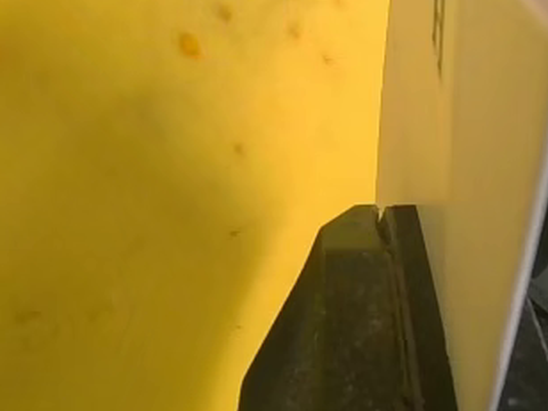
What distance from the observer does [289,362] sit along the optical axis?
0.065m

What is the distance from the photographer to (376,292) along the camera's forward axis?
0.223 ft

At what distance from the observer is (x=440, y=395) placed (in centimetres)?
5.9

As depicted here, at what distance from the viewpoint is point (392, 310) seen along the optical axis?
6.6 centimetres

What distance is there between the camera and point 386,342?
0.207ft

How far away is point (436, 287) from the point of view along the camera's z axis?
6.6cm

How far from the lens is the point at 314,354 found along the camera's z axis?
0.064 m

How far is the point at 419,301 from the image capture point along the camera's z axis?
0.215 ft
